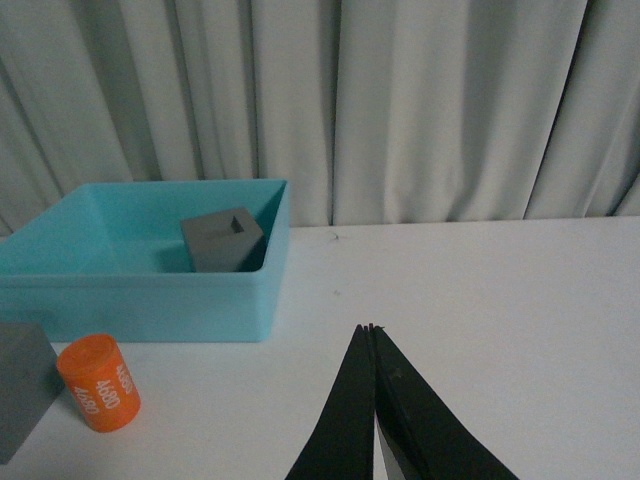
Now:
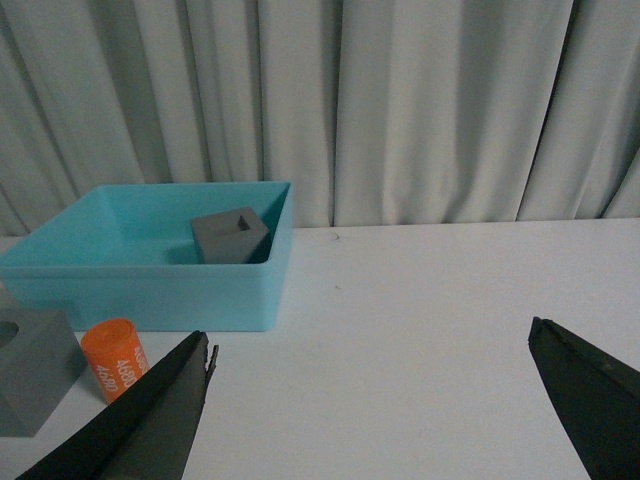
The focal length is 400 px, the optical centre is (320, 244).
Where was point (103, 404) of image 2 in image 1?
[85, 426]
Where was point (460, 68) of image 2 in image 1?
[468, 57]
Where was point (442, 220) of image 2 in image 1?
[447, 218]
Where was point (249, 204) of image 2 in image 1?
[243, 203]
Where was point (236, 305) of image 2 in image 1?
[229, 315]
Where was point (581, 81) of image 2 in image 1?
[598, 71]
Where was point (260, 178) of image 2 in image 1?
[255, 175]
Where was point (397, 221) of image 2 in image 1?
[399, 219]
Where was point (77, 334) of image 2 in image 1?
[56, 347]
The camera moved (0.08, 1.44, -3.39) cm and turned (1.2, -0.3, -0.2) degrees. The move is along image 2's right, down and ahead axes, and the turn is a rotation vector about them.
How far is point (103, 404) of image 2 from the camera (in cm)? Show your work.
Same point in image 1: (85, 426)
Lens distortion: small
With the camera's turn undone = (85, 426) rotated by (-1.2, 0.3, 0.2) degrees = (85, 435)
Disparity in y = 435 − 404 = 31 px
Pixels from centre = 435 − 244 = 191 px
Depth = (focal length × move down − pixels from centre × move ahead) / disparity = (400 × 1.44 − 191 × (-3.39)) / 31 = (576 − (-647.49)) / 31 = 1223.49 / 31 = 39.5 cm
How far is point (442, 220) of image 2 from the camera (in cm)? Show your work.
Same point in image 1: (447, 218)
Lens distortion: small
With the camera's turn undone = (447, 218) rotated by (-1.2, 0.3, 0.2) degrees = (449, 227)
Disparity in x = 449 − 442 = 7 px, too small to triangulate
Depth by eye ≈ 72.1 cm
